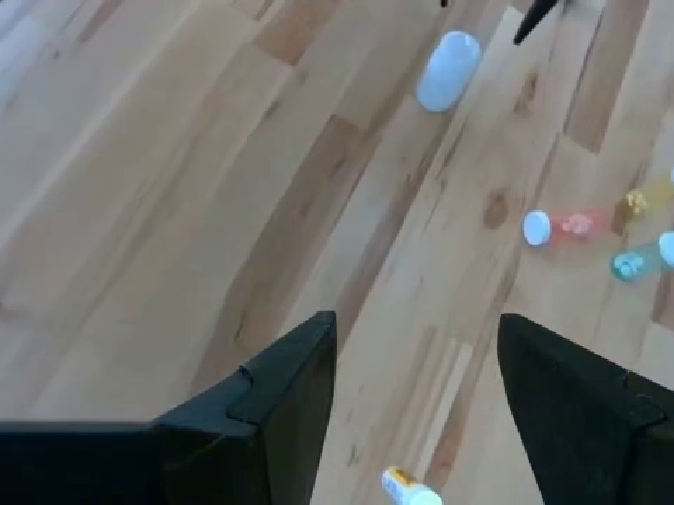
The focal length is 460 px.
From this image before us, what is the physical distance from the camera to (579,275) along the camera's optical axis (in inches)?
13.88

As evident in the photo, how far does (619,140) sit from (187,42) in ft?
1.244

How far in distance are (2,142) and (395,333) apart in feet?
0.969

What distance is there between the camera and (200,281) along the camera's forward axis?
1.046 feet

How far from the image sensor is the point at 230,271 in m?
0.323

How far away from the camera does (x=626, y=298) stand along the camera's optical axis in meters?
0.352

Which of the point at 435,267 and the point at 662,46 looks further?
the point at 662,46

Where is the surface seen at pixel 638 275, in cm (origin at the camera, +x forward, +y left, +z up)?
(35.0, -24.9, -1.9)

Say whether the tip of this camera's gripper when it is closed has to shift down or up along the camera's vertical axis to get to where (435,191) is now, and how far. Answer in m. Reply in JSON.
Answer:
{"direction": "up", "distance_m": 0.068}

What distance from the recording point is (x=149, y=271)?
0.316 m

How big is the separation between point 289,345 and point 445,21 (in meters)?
0.400

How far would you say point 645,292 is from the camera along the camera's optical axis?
0.355 meters

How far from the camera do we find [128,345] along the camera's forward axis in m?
0.304

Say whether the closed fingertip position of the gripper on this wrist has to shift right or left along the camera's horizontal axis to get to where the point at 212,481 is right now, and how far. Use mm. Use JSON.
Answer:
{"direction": "left", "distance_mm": 34}

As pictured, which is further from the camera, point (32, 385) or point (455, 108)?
point (455, 108)

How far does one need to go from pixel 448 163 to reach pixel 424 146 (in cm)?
2.4

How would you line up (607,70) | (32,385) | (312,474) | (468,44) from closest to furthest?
1. (312,474)
2. (32,385)
3. (468,44)
4. (607,70)

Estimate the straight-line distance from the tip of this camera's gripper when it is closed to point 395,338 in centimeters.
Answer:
22.1

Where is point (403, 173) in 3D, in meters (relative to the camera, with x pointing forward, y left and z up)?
(0.356, -0.053, 0.062)

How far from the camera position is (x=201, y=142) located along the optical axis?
0.344 meters

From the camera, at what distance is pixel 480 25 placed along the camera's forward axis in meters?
0.403

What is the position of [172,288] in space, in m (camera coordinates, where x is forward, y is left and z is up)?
(0.316, 0.109, -0.024)

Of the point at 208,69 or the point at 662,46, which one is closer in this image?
the point at 208,69

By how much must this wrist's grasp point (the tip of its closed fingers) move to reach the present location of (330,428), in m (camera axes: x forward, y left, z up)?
(0.197, 0.025, -0.098)

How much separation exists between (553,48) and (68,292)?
445 millimetres

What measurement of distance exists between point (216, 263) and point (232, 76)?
148 mm

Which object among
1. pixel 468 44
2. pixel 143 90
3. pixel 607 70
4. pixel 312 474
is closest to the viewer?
pixel 312 474
